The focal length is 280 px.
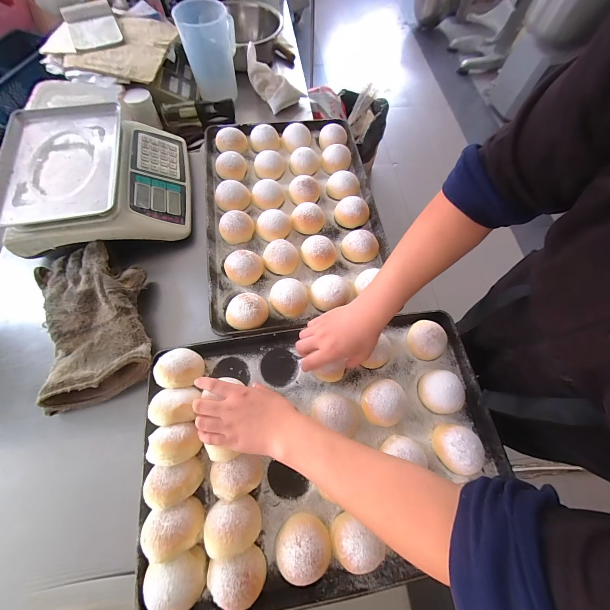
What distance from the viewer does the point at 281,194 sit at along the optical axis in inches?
26.76

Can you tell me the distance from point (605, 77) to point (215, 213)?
64.8cm

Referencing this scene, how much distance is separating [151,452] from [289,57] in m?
1.30

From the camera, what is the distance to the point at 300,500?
45.7cm

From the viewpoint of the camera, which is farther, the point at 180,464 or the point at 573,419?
the point at 180,464

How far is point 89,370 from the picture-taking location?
484 mm

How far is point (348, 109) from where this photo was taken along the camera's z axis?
1634mm

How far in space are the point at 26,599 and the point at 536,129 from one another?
88.2 cm

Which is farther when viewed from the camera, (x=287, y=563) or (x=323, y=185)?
(x=323, y=185)

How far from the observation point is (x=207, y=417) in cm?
40.8

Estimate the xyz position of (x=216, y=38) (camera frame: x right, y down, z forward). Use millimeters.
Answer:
(-255, -764, 791)

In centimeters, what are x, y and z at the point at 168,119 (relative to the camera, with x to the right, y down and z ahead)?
(-40.1, -54.5, 81.2)

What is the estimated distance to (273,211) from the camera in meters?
0.64

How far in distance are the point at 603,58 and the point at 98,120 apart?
0.86 m

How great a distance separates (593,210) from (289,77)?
1.17 meters

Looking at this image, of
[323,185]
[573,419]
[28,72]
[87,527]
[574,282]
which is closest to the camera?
[574,282]

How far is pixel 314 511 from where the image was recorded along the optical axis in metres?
0.45

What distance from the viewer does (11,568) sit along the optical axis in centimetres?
45.1

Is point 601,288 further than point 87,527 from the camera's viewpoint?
No

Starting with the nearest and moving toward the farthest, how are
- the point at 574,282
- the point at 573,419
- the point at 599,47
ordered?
the point at 599,47 < the point at 574,282 < the point at 573,419

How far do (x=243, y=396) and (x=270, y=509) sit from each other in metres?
0.20

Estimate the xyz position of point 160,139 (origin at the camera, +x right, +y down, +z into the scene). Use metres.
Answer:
(-0.368, -0.419, 0.701)

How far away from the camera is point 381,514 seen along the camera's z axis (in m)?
0.28
